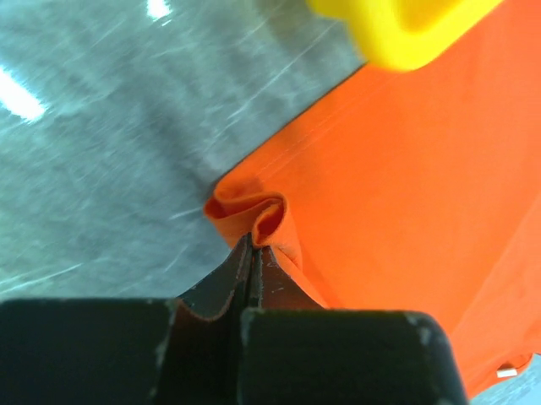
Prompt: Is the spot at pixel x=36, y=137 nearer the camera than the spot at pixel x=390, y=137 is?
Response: yes

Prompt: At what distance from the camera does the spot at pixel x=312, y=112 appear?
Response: approx. 17.2 cm

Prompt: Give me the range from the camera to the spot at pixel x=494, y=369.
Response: approx. 49.1 cm

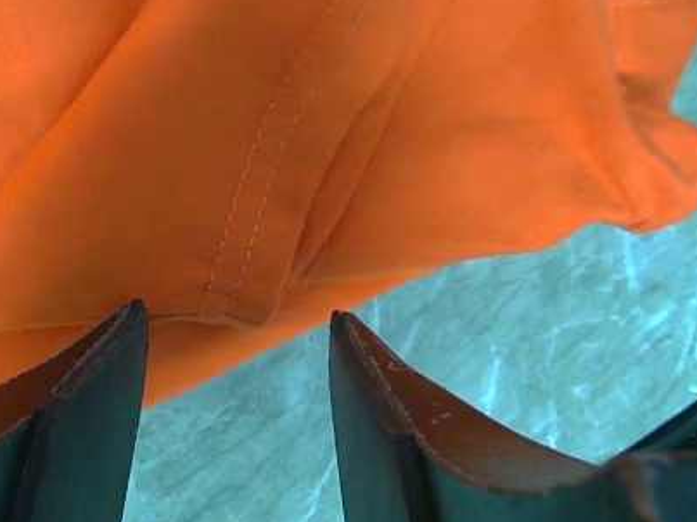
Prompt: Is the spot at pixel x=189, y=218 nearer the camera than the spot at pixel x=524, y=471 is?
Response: no

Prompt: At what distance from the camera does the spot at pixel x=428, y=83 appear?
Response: approx. 16.8 cm

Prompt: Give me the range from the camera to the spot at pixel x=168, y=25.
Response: approx. 13.0 cm

